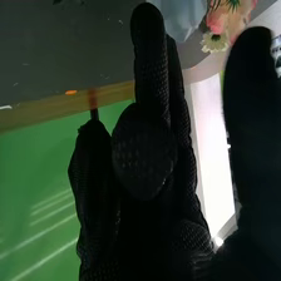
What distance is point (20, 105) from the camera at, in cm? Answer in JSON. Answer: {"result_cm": 21.5}
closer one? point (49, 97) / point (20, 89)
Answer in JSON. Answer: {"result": "point (20, 89)"}
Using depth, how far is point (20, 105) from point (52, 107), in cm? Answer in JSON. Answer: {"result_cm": 5.3}
